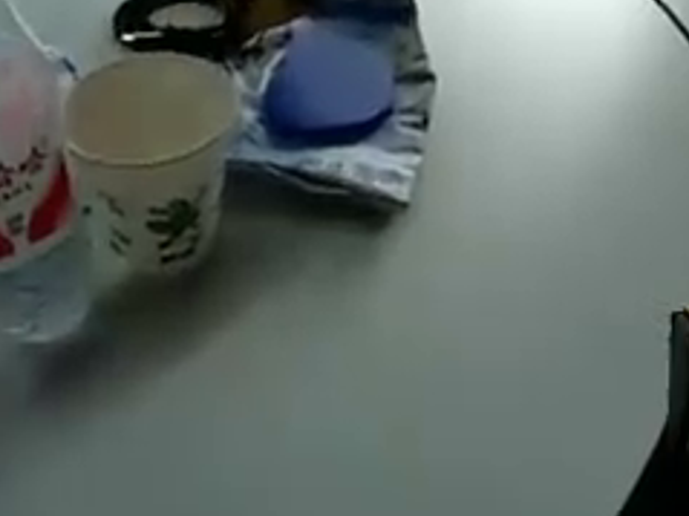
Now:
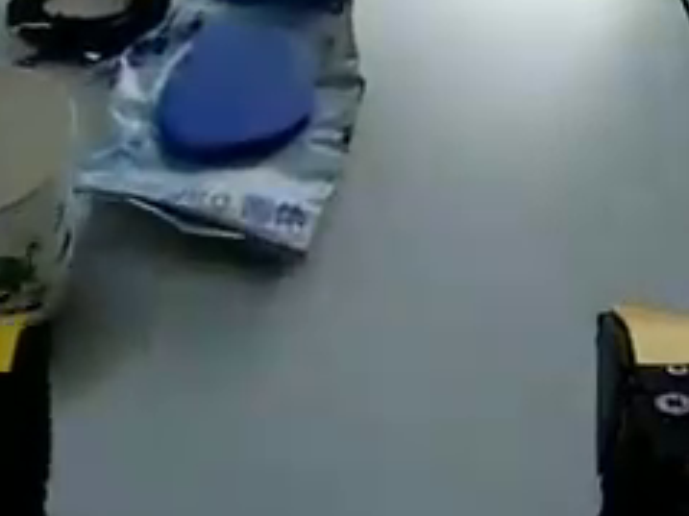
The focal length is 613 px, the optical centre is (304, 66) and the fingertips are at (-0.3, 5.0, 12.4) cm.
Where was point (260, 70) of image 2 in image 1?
[347, 70]
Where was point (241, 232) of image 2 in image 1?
[357, 189]
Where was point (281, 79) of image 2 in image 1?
[365, 76]
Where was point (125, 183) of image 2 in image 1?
[250, 155]
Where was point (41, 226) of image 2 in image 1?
[210, 174]
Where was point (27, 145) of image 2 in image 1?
[201, 105]
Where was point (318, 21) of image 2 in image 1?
[391, 30]
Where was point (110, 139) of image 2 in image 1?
[238, 120]
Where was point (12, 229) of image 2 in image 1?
[189, 174]
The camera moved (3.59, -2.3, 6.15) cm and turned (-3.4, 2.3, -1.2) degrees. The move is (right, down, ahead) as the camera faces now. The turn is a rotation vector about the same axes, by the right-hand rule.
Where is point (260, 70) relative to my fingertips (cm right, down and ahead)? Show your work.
Same point in image 1: (347, 70)
Lens distortion: small
Corrected for the turn = (347, 70) rotated by (3.4, -2.3, 1.2) degrees = (323, 34)
Parallax in x = 323 − 260 = 63 px
Pixels from centre = 323 − 304 = 19 px
Depth = (focal length × move right − pixels from centre × move ahead) ÷ parallax = (613 × 3.59 − 19 × 6.15) ÷ 63 = (2200.67 − 116.85) ÷ 63 = 2083.82 ÷ 63 = 33.1 cm
Right of the camera = (x − centre x) × depth ÷ focal length = (260 − 304) × 33.1 ÷ 613 = -2.4 cm
Down from the camera = (y − centre y) × depth ÷ focal length = (70 − 66) × 33.1 ÷ 613 = 0.2 cm
From the fingertips = (right, down, depth) − fingertips = (-2.4, 0.2, 33.1) − (-0.3, 5.0, 12.4) = (-2.1, -4.8, 20.7) cm
Between the fingers? no
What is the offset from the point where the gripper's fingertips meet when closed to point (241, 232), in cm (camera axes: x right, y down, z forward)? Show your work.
Same point in image 1: (357, 189)
Lens distortion: small
Corrected for the turn = (357, 189) rotated by (3.4, -2.3, 1.2) degrees = (330, 152)
Parallax in x = 330 − 241 = 89 px
Pixels from centre = 330 − 304 = 26 px
Depth = (focal length × move right − pixels from centre × move ahead) ÷ parallax = (613 × 3.59 − 26 × 6.15) ÷ 89 = (2200.67 − 159.9) ÷ 89 = 2040.77 ÷ 89 = 22.9 cm
Right of the camera ≈ -2.4 cm
Down from the camera ≈ 6.4 cm
From the fingertips = (right, down, depth) − fingertips = (-2.4, 6.4, 22.9) − (-0.3, 5.0, 12.4) = (-2.1, 1.4, 10.5) cm
Between the fingers? no
